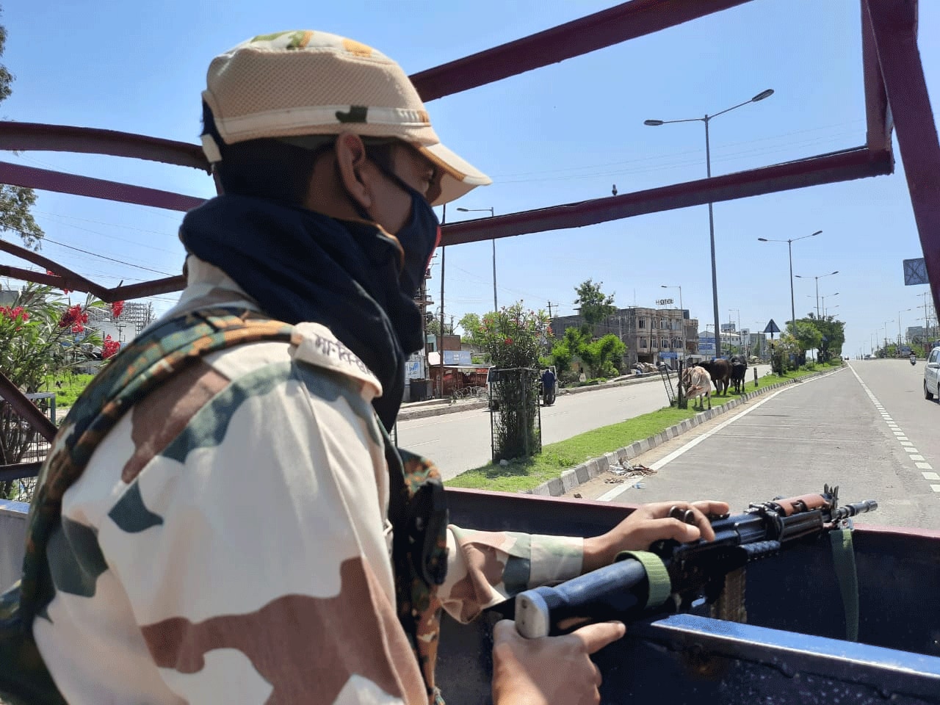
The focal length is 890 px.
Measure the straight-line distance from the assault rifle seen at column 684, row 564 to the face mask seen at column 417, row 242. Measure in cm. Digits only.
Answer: 56.1
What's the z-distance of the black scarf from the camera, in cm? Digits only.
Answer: 77.8
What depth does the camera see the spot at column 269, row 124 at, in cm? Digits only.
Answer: 79.7
